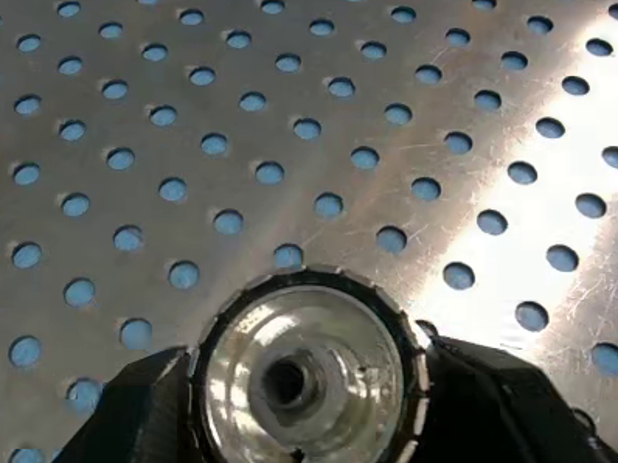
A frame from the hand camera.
Operator: What distance separates pixel [392, 417] from the camera?
(A) 5.5 cm (B) 9.2 cm (C) 15.5 cm (D) 3.3 cm
Robot: B
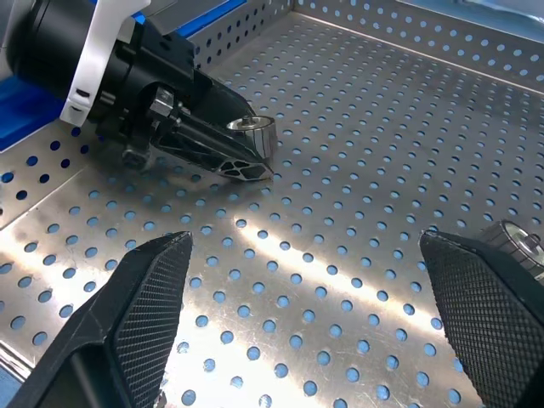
Operator: What distance separates the steel tray at [358, 101] from the camera?
(A) 48.1 cm (B) 32.7 cm
Robot: B
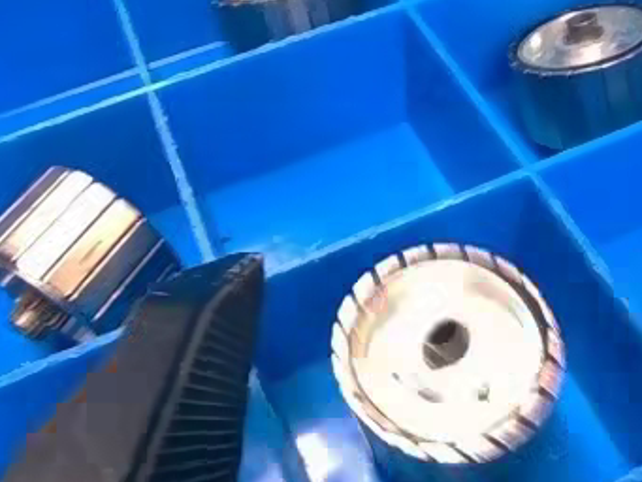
Operator: What distance separates pixel [597, 298] from the camera?
(A) 5.0 cm (B) 12.4 cm (C) 19.6 cm (D) 7.9 cm
Robot: B
